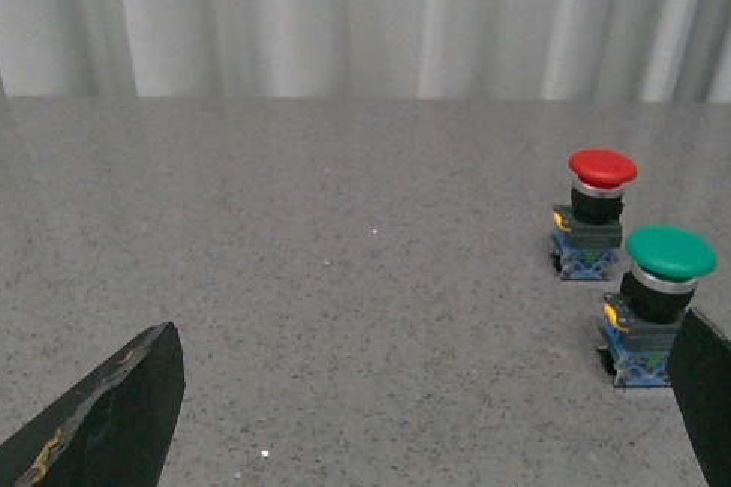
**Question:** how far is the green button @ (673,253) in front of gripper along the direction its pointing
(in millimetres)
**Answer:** 145

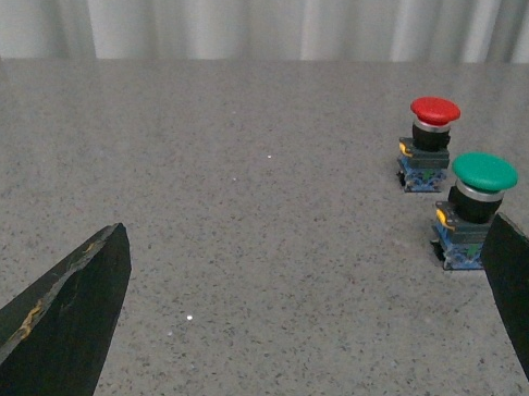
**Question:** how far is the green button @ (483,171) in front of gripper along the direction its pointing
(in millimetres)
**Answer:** 147

